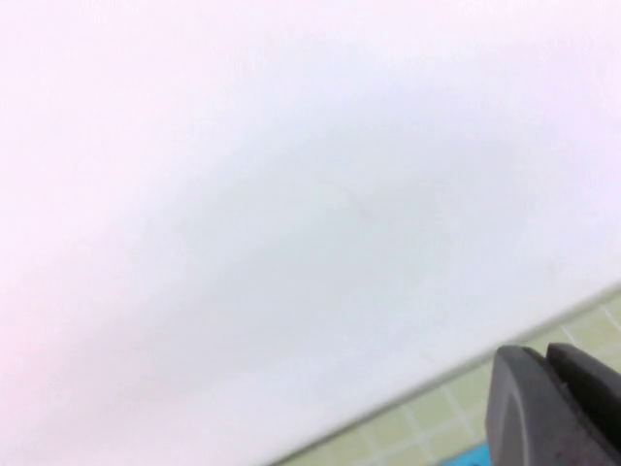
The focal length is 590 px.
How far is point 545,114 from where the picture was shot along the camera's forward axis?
42.4 cm

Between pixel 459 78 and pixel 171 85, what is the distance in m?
0.179

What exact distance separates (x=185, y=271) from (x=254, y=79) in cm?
15.6

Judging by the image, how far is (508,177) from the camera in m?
0.461

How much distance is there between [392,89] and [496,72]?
2.85 inches

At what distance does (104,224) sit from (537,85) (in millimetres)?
298

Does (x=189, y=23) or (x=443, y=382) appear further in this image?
(x=443, y=382)

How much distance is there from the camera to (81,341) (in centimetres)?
43.8

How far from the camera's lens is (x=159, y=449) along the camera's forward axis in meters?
0.580

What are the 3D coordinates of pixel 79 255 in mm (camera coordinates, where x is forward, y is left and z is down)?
(380, 150, 11)

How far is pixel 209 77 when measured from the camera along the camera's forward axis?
31.8cm

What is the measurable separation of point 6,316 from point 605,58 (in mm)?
440

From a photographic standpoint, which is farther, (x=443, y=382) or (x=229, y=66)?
(x=443, y=382)

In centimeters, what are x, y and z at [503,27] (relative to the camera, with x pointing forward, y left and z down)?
(35.7, -11.4, -12.7)

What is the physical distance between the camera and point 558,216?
0.519 m

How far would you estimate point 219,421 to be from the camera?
1.901ft

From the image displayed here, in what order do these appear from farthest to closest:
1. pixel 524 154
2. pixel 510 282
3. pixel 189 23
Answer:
pixel 510 282 → pixel 524 154 → pixel 189 23

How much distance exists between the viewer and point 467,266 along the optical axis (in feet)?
1.737

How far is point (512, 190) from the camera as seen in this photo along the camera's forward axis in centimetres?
47.5

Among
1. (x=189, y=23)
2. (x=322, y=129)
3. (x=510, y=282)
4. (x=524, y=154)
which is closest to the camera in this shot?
(x=189, y=23)

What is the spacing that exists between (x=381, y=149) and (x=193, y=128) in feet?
0.423

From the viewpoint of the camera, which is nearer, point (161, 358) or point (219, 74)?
point (219, 74)

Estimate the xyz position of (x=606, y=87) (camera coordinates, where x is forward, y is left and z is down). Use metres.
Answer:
(0.425, -0.210, -0.108)
